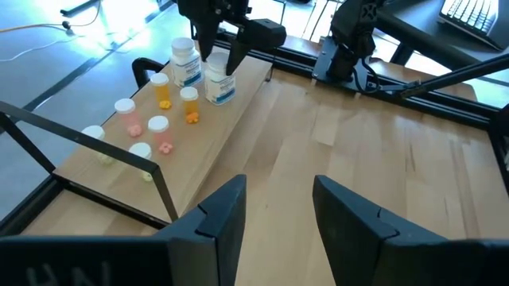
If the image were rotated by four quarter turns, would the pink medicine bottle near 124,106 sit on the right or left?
left
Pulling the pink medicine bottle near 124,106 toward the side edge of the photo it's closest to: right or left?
left
